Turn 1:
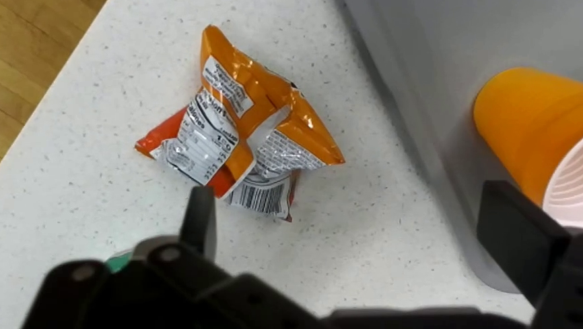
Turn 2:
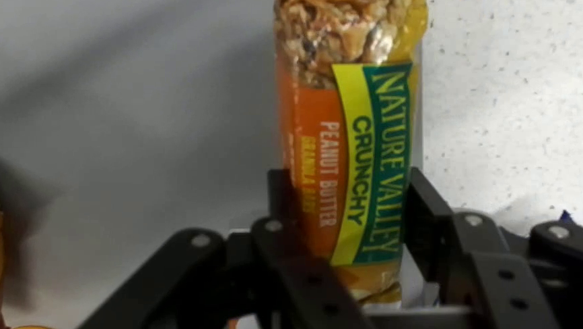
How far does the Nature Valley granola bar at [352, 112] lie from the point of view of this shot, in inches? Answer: 5.5in
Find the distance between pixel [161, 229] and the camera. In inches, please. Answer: 10.3in
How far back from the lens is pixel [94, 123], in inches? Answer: 9.1in
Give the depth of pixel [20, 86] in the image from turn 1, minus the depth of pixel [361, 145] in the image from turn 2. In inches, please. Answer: 40.7in
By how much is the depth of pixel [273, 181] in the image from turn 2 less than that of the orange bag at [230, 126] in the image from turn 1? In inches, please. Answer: 4.7in
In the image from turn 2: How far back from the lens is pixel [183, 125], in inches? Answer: 9.2in
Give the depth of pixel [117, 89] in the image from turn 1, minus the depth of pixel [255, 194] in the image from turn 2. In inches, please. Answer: 2.5in
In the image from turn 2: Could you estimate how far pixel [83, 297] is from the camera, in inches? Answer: 11.0in
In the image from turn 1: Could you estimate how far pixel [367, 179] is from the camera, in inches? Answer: 14.5in
